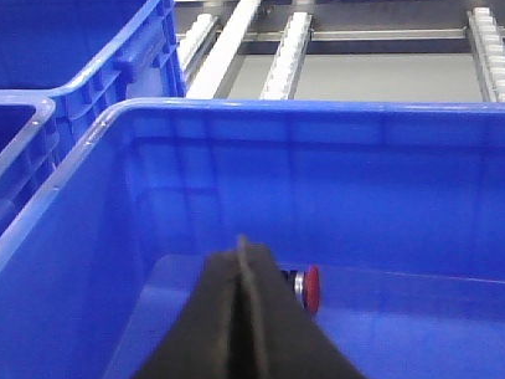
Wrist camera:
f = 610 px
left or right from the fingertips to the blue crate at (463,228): right
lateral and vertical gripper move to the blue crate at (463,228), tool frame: 178 mm to the right; 169 mm down
